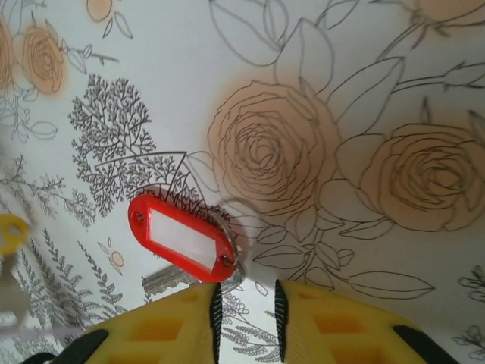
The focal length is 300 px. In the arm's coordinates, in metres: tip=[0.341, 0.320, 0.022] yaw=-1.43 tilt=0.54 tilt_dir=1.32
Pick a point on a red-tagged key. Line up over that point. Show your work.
Red-tagged key: pixel (183, 239)
Going straight down, the gripper lands at: (258, 283)
Gap right in the image ~ -0.027 m
Gap up in the image ~ 0.013 m
Image right, in the arm's axes = (cos(yaw), sin(yaw)) = (cos(-1.43), sin(-1.43)) = (0.140, -0.990)
Image up, in the arm's axes = (-sin(yaw), cos(yaw)) = (0.990, 0.140)
Move = gap right * image right + gap up * image up = -0.027 * (0.140, -0.990) + 0.013 * (0.990, 0.140) = (0.009, 0.029) m
Goal = tip + move = (0.341, 0.320) + (0.009, 0.029) = (0.350, 0.349) m
Distance to move = sqrt(0.009**2 + 0.029**2) = 0.030 m
Lined up already (within 0.02 m)? 0.030 >= 0.02, so no
